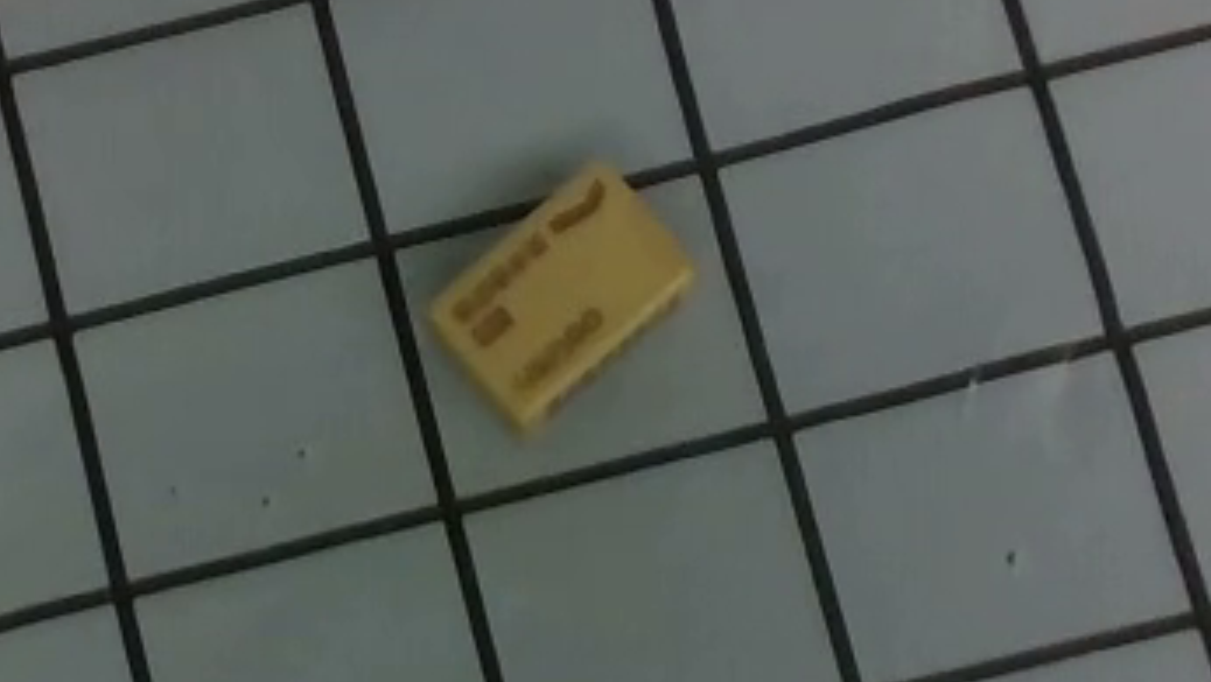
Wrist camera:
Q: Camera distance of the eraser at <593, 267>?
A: 312 mm
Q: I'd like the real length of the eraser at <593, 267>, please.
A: 36 mm
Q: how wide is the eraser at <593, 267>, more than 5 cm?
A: No
